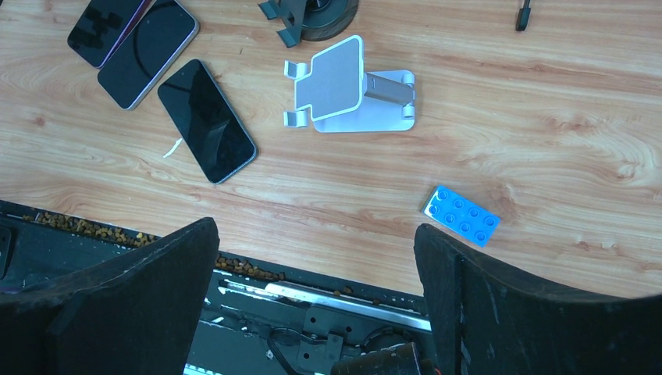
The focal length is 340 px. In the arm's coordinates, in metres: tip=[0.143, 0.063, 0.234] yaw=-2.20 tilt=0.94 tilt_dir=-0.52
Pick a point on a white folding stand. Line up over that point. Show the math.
White folding stand: pixel (357, 101)
Going straight down, the gripper lands at: (355, 212)
Offset right in the image ≈ 0.010 m
Offset up in the image ≈ 0.095 m
Image right, in the arm's axes = (cos(yaw), sin(yaw)) = (cos(-2.20), sin(-2.20)) = (-0.589, -0.808)
Image up, in the arm's axes = (-sin(yaw), cos(yaw)) = (0.808, -0.589)
Move = offset right · image right + offset up · image up = 0.010 · (-0.589, -0.808) + 0.095 · (0.808, -0.589) = (0.071, -0.064) m
New position = tip + move = (0.143, 0.063) + (0.071, -0.064) = (0.214, -0.001) m
Distance to move = √(0.071² + (-0.064)²) = 0.096 m
Lined up already (within 0.02 m)? 0.096 ≥ 0.02, so no
